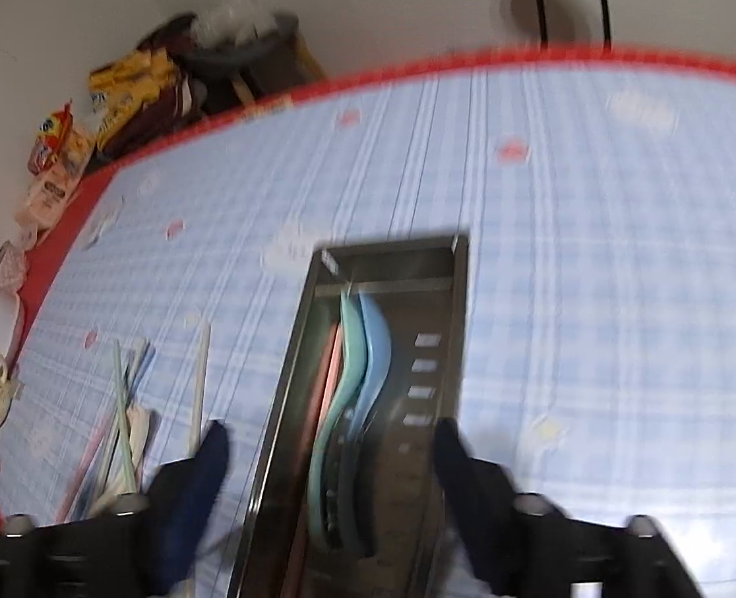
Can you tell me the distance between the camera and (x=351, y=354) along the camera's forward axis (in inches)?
8.91

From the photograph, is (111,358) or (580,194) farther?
(111,358)

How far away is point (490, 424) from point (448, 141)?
231 mm

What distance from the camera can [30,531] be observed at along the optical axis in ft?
0.180

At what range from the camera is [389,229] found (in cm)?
29.1

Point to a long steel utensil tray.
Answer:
(453,304)

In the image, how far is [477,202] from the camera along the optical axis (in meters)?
0.275

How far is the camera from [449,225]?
0.898 feet

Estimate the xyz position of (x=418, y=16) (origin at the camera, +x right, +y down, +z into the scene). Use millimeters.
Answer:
(162, -799, 939)

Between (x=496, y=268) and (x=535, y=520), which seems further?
(x=496, y=268)

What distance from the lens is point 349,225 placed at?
12.17 inches

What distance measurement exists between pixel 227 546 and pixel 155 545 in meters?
0.175

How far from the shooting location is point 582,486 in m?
0.162

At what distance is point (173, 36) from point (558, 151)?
1102mm

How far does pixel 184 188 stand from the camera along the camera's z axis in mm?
459

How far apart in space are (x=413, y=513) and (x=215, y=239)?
0.303m

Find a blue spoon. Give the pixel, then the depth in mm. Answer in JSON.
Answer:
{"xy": [361, 362], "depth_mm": 224}

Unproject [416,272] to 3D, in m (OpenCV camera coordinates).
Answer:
(0.029, -0.016, 0.244)

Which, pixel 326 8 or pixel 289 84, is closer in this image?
pixel 326 8
